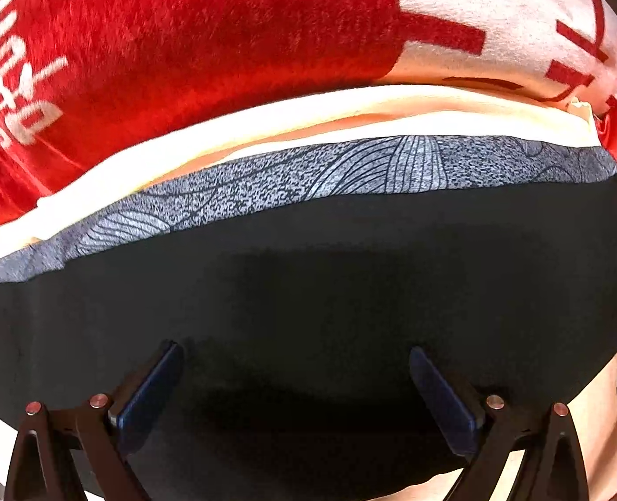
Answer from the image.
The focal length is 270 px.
depth difference (the spot at pixel (x=153, y=226) farther than the spot at pixel (x=492, y=387)):
1.9 inches
depth to the spot at pixel (x=218, y=198):
5.9 inches
the spot at pixel (x=424, y=341) range from camera:
4.7 inches
the spot at pixel (x=443, y=206) z-depth:
5.5 inches
est. distance the spot at pixel (x=424, y=341) to the spot at pixel (x=492, y=387):
2.0 inches
viewer distance to the spot at pixel (x=136, y=439):
2.3 inches
